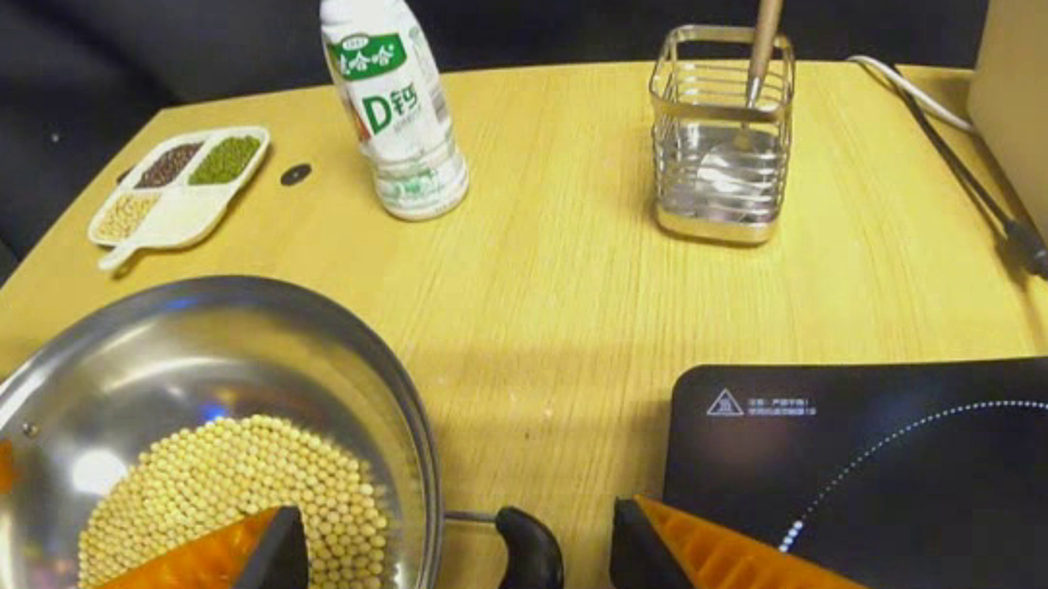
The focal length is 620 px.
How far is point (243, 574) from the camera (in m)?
0.108
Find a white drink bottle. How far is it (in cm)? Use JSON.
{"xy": [388, 88], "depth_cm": 35.9}
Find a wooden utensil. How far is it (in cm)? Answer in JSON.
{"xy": [771, 10], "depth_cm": 31.7}
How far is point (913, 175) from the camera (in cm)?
34.1
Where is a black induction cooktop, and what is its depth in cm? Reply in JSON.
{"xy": [948, 465], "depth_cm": 16.3}
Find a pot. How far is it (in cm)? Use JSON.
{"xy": [175, 388], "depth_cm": 31.1}
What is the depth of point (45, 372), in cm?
28.6
